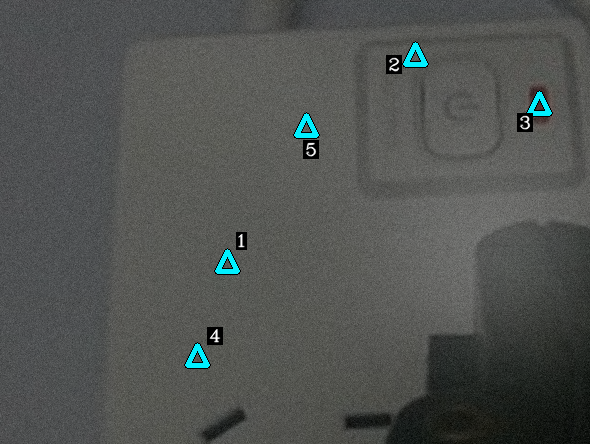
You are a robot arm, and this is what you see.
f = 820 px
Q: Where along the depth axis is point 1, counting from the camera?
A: About 0.143 metres
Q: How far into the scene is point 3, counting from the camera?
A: About 0.138 metres
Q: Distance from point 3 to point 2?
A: About 0.024 metres
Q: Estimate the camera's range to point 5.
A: About 0.147 metres
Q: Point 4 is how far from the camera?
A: About 0.139 metres
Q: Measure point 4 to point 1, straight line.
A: About 0.016 metres
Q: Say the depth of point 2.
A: About 0.145 metres
